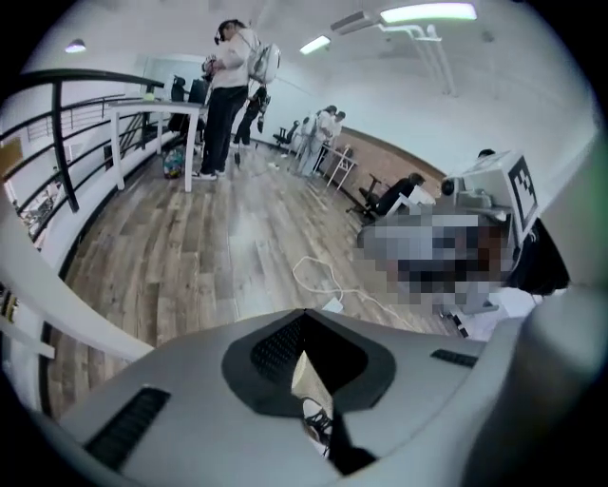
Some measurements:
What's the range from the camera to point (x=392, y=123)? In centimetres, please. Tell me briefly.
Around 214 centimeters.

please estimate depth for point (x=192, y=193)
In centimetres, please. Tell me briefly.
Roughly 110 centimeters.

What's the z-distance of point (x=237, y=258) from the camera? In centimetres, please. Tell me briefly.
Close to 88 centimeters.

